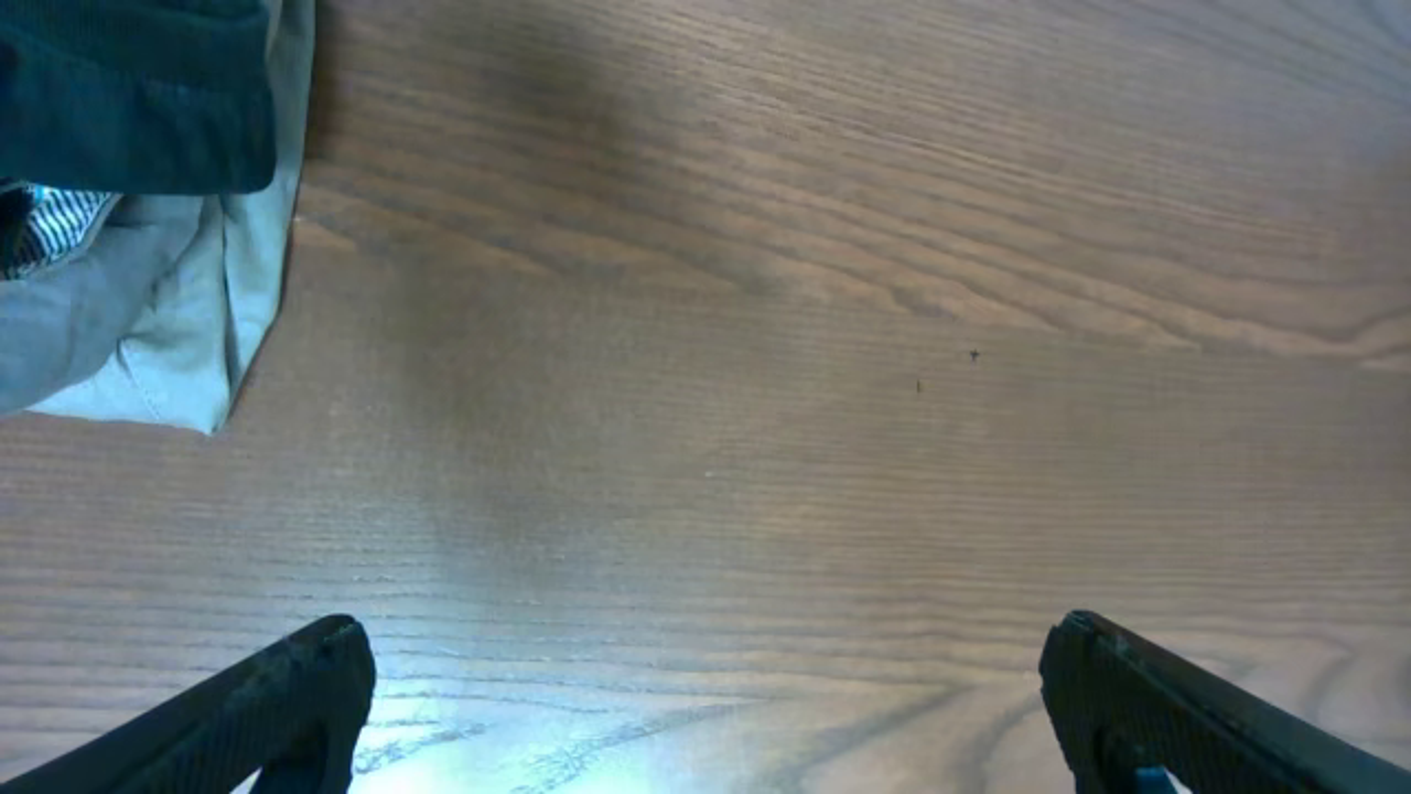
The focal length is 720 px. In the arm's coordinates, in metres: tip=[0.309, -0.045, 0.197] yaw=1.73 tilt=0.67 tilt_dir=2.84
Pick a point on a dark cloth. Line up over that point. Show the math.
Dark cloth: at (135, 84)
Where the gripper would land: (537, 547)
Error right in the picture: about -0.117 m
Error up in the picture: about 0.126 m
Picture right, in the arm's axes = (cos(yaw), sin(yaw)) = (cos(1.73), sin(1.73)) = (-0.159, 0.987)
Picture up, in the arm's axes = (-sin(yaw), cos(yaw)) = (-0.987, -0.159)
Move = error right * picture right + error up * picture up = -0.117 * (-0.159, 0.987) + 0.126 * (-0.987, -0.159) = (-0.106, -0.136) m
Target = tip + move = (0.309, -0.045) + (-0.106, -0.136) = (0.203, -0.181) m
Length of the move = sqrt((-0.106)^2 + (-0.136)^2) = 0.172 m
Lined up before the move (within 0.02 m)? 0.172 >= 0.02, so no
